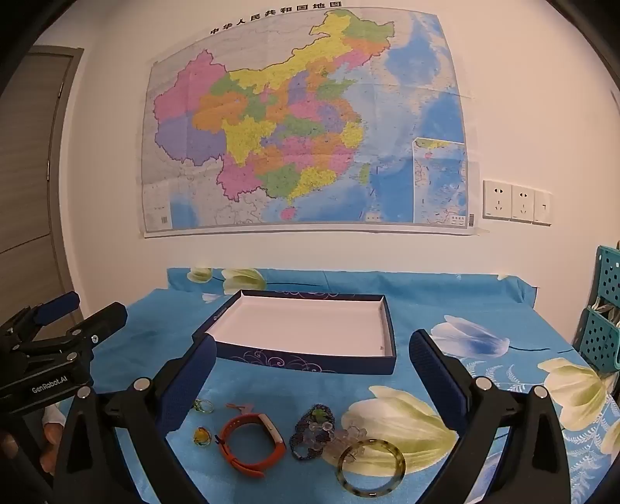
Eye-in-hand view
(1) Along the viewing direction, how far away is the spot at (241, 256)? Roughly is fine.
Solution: 58 centimeters.
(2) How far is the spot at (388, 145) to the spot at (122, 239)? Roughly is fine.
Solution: Somewhere around 90 centimeters.
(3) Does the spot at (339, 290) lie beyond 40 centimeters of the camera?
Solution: Yes.
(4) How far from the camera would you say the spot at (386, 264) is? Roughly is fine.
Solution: 52 centimeters.
